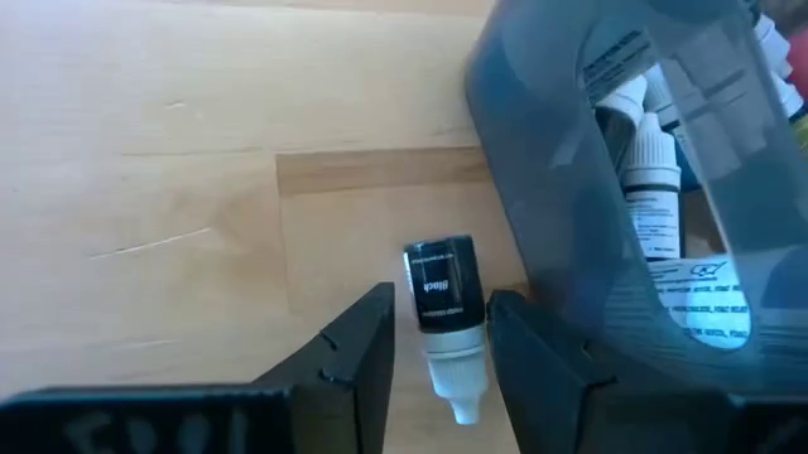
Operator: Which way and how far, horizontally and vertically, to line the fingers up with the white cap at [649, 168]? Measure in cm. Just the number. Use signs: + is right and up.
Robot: [+5.4, +3.4]
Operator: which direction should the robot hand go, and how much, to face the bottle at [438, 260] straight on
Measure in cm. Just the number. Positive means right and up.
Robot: [-0.2, +1.4]
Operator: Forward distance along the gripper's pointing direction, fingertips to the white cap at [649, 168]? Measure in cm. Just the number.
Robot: 1.1
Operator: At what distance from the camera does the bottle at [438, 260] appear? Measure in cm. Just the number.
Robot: 10.2
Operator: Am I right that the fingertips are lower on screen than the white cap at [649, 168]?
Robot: yes
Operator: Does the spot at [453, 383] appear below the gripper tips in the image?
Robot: yes
